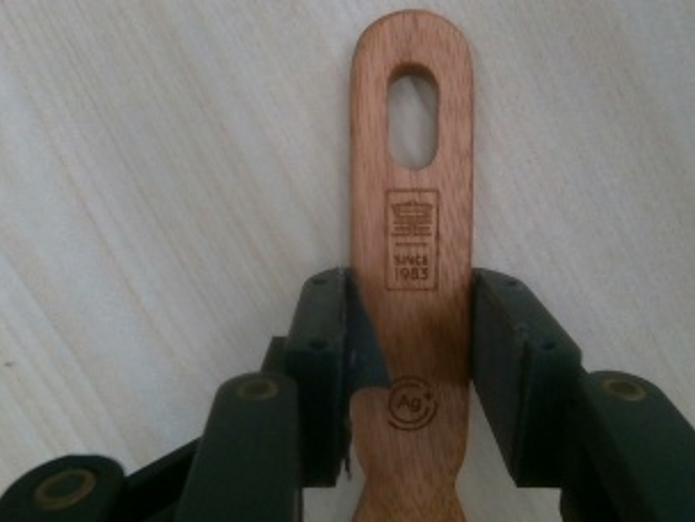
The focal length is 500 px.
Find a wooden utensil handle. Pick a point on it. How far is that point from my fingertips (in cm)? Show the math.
Where the fingertips would meet: at (401, 303), depth ≈ 11.2 cm
Wooden utensil handle: at (412, 172), depth ≈ 8.7 cm
Ahead = object depth − fingertip depth = 8.7 − 11.2 = -2.5 cm
Right of the fingertips ≈ 0.0 cm
Down from the fingertips ≈ -2.4 cm
Total distance = √(ahead² + right² + down²) = √((-2.5)² + 0.0² + (-2.4)²) = 3.5 cm
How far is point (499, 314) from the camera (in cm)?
8.0
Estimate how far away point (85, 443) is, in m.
0.12
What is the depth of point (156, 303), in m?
0.11
